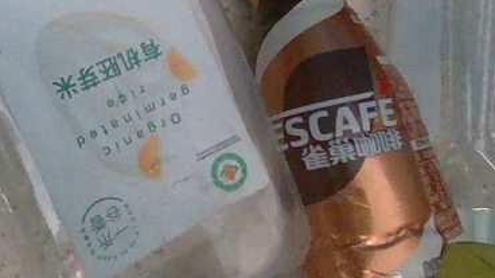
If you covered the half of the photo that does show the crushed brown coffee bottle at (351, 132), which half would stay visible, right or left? left
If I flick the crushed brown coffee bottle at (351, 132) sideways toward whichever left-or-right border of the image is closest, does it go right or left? right
